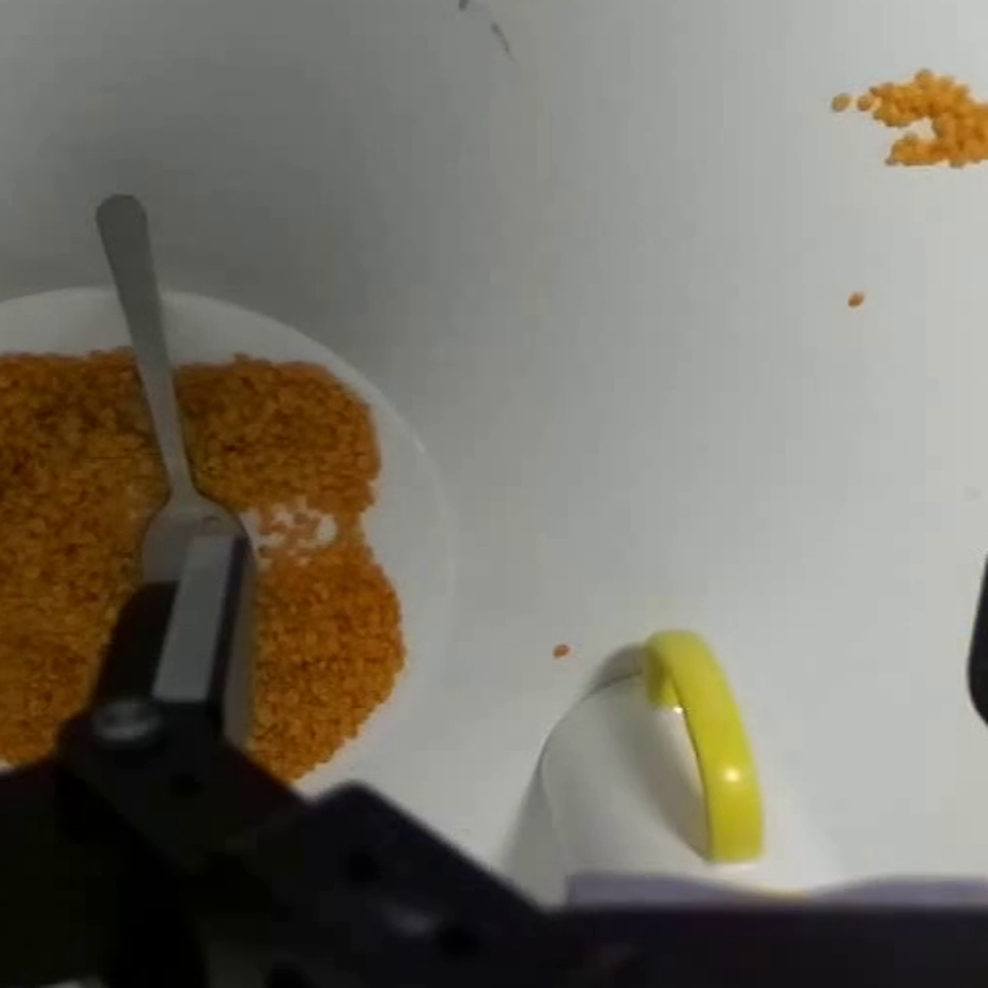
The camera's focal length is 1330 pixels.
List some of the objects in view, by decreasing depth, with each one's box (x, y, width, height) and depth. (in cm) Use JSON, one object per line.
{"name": "metal spoon", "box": [95, 194, 146, 386], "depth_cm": 38.5}
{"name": "white mug yellow handle", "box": [646, 630, 118, 234], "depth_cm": 38.1}

